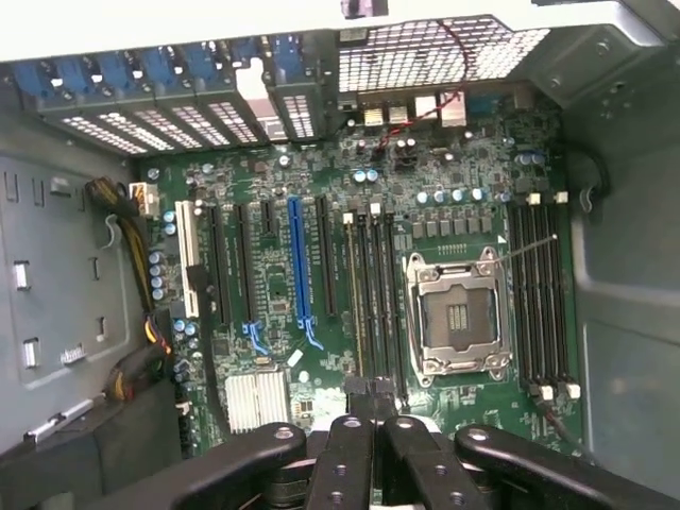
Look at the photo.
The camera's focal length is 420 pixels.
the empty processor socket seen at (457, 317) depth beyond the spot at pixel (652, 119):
8.8 cm
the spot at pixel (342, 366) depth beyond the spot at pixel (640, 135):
8.0 cm
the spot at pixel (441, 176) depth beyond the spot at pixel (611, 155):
4.9 cm
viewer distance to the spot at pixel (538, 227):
31.5 cm
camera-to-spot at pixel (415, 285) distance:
31.8 cm
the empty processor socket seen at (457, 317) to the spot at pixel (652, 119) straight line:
17.2 cm
